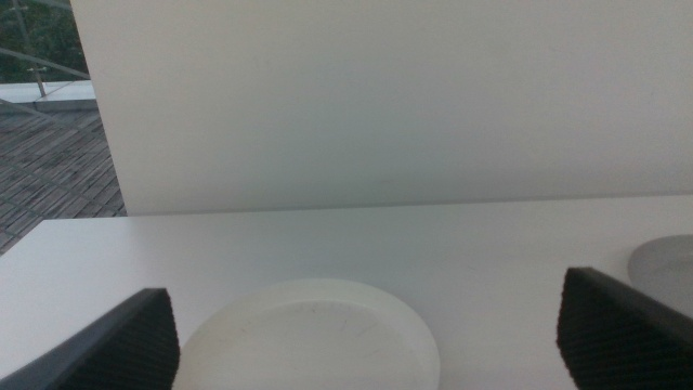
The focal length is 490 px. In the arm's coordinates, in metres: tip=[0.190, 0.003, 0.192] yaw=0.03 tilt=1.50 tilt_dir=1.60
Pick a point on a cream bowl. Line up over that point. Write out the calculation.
Cream bowl: pixel (314, 338)
Spot straight below the gripper: below the picture
Gap right in the picture ~ -0.031 m
Gap up in the picture ~ 0.201 m
Picture right, in the arm's axes = (cos(yaw), sin(yaw)) = (cos(0.03), sin(0.03)) = (1.000, 0.030)
Picture up, in the arm's axes = (-sin(yaw), cos(yaw)) = (-0.030, 1.000)
Move = gap right * picture right + gap up * picture up = -0.031 * (1.000, 0.030) + 0.201 * (-0.030, 1.000) = (-0.037, 0.200) m
New position = tip + move = (0.190, 0.003) + (-0.037, 0.200) = (0.153, 0.203) m
Length of the move = sqrt((-0.037)**2 + 0.200**2) = 0.203 m
Already lined up (within 0.02 m)? 0.203 >= 0.02, so no
